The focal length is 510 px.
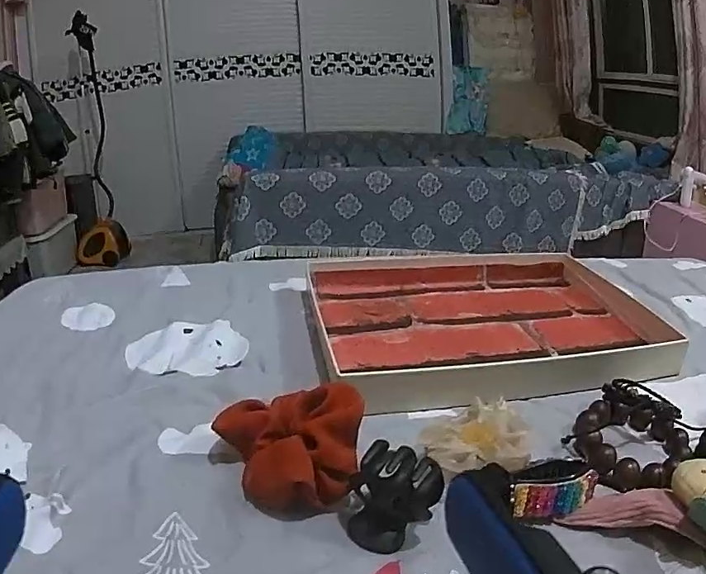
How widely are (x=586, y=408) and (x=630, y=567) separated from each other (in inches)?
6.12

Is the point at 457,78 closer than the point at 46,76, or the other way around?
the point at 46,76

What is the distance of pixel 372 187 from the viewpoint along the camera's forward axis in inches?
64.54

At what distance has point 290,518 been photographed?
0.253 metres

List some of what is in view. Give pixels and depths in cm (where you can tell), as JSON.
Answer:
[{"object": "cream flower", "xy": [475, 434], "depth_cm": 28.7}, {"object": "rainbow bracelet", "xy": [552, 492]}, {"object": "orange scrunchie", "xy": [292, 444], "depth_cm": 25.6}]

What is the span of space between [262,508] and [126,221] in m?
3.557

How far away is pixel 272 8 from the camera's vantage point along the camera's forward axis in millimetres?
3131

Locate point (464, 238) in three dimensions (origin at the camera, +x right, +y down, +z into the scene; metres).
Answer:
(0.394, -0.171, 1.750)

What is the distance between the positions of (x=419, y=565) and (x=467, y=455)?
70 millimetres

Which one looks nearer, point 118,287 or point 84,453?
point 84,453

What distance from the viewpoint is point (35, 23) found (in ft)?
9.082

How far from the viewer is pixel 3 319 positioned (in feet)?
1.494

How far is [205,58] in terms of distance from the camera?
317.0cm

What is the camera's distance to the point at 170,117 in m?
3.253

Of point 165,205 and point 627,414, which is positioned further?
point 165,205

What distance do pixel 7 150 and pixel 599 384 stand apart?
2.220 m

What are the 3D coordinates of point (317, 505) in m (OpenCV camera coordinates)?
(-0.015, 0.114, 0.249)

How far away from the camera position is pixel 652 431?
12.65 inches
